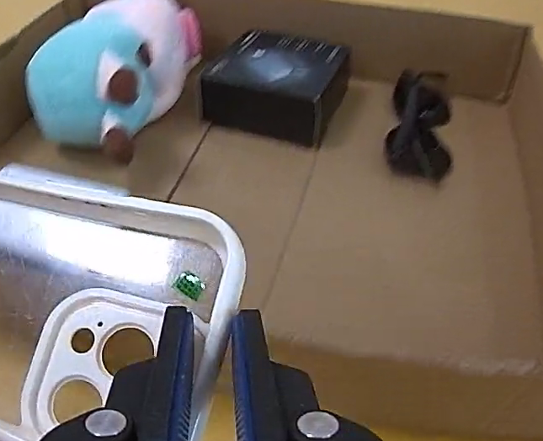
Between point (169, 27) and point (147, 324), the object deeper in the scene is point (169, 27).
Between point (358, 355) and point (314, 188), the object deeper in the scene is point (314, 188).
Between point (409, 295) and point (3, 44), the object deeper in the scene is point (3, 44).
